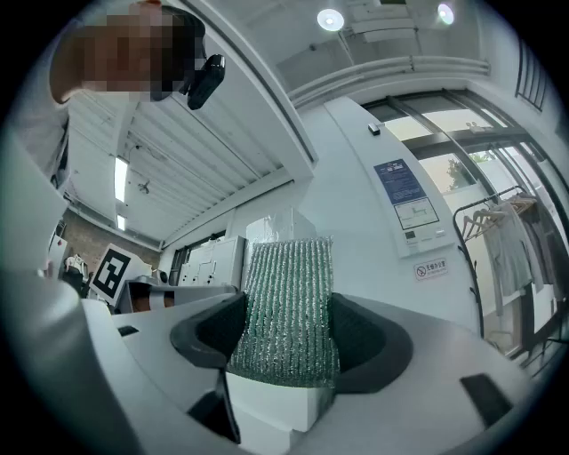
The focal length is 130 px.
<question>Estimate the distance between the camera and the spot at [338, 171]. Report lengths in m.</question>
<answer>1.29</answer>
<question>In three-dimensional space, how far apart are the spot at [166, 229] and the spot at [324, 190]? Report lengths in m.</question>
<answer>3.94</answer>
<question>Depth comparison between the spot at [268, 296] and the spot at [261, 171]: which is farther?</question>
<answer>spot at [261, 171]</answer>
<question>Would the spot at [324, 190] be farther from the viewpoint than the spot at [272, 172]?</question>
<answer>no</answer>
